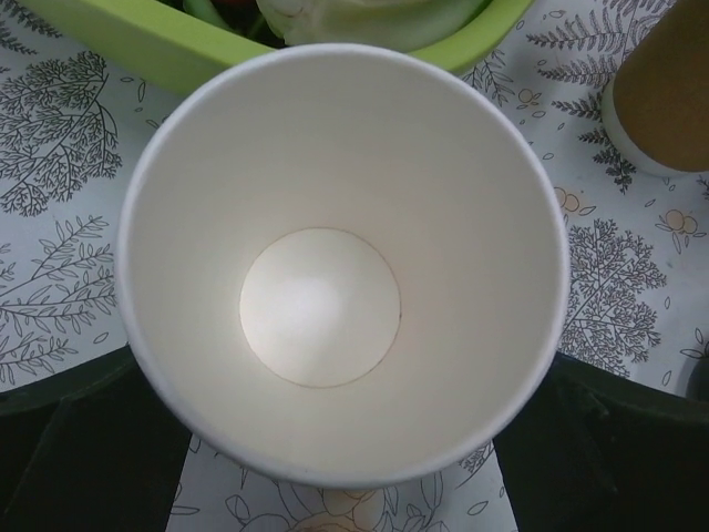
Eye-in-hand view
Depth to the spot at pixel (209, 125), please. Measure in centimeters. 9.0 cm
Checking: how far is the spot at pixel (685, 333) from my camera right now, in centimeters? 18.9 cm
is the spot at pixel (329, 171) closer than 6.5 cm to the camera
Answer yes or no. no
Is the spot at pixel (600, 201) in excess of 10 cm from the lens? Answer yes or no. yes
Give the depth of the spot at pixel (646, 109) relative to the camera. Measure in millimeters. 182 mm
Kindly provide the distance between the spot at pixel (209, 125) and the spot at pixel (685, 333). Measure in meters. 0.212 m
